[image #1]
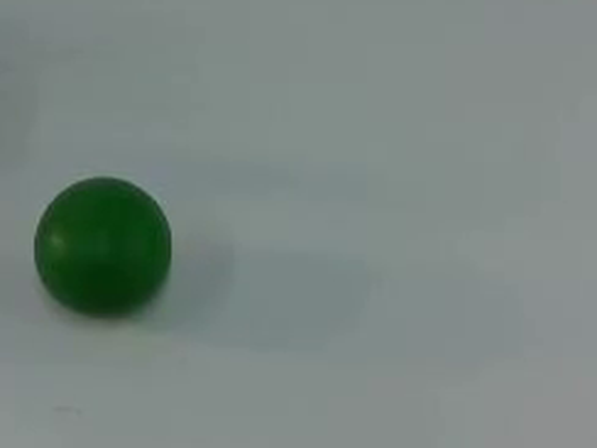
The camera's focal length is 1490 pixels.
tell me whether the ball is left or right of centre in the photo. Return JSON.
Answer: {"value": "left"}
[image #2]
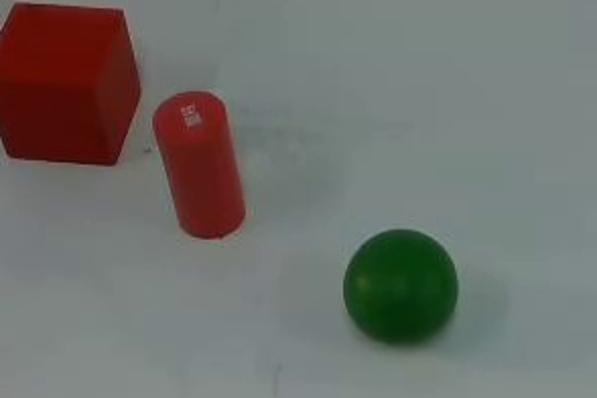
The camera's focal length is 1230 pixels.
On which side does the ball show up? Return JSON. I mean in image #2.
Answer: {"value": "right"}
